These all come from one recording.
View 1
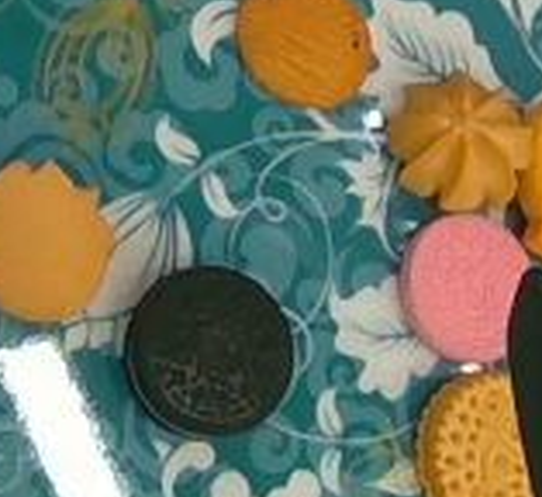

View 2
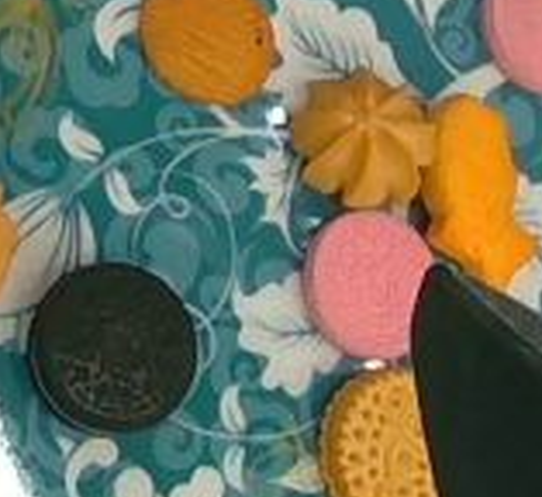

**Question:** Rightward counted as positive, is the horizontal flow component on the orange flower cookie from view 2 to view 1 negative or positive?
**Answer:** positive

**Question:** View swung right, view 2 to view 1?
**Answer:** no

